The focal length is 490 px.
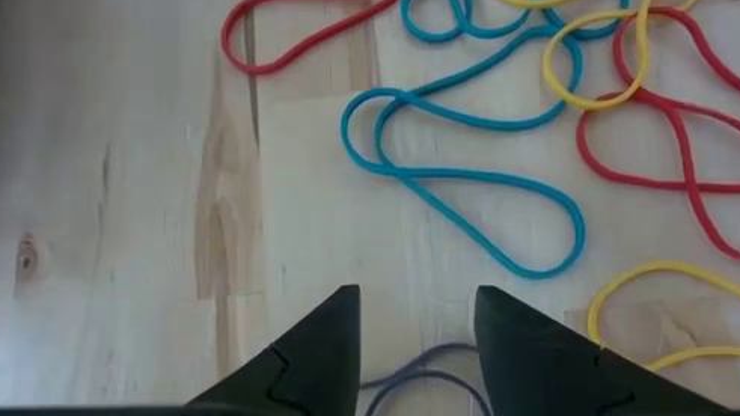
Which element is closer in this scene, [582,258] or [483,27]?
[582,258]

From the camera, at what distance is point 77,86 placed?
0.182m

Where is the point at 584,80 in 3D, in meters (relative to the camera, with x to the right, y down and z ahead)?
(0.069, -0.041, 0.156)

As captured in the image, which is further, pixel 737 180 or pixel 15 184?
pixel 15 184

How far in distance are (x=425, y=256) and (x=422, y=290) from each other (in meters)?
0.010

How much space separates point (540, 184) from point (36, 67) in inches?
7.43

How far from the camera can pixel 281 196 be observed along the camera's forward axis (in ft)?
0.522

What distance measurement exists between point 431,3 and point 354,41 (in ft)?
0.098

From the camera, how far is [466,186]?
0.152 m

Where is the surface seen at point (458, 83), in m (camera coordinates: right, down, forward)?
(0.029, -0.041, 0.162)

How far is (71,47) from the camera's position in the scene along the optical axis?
0.615 ft

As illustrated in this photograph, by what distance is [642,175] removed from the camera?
146 millimetres

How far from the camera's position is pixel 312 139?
163 mm

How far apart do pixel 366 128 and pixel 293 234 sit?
4.2 cm

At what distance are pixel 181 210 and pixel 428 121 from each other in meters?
0.087

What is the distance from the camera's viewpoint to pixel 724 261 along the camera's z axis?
0.445ft

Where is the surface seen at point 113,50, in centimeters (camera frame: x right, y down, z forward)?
(-9.6, -5.9, 18.4)

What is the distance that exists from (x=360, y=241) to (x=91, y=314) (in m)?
0.091

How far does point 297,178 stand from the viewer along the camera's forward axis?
0.160 m

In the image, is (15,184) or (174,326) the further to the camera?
(15,184)

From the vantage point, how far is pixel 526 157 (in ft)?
0.498
